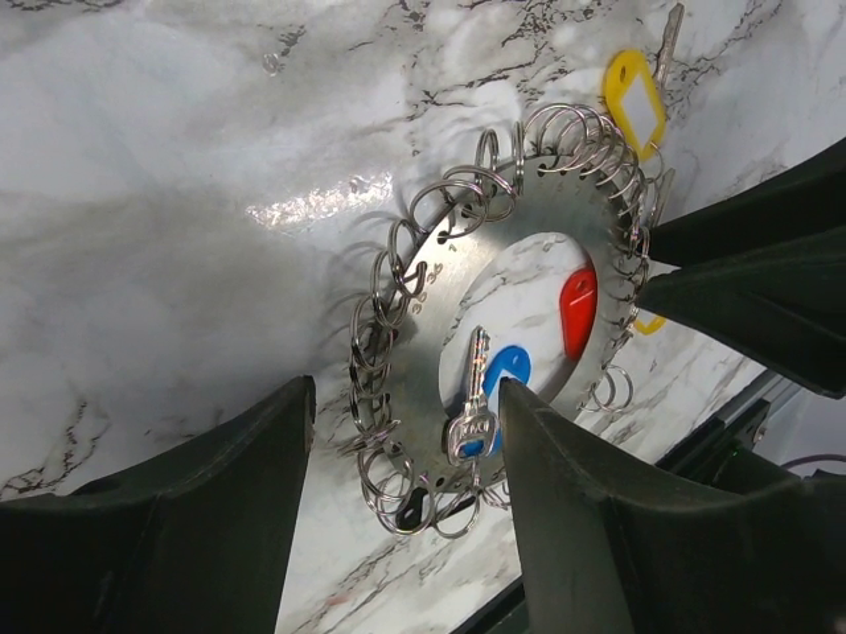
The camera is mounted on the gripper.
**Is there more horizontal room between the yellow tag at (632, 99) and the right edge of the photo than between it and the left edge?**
No.

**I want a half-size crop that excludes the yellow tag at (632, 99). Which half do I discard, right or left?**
Right.

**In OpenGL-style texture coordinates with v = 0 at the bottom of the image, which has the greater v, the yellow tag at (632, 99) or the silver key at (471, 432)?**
The yellow tag.

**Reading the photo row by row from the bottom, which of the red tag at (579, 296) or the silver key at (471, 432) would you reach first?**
The silver key.

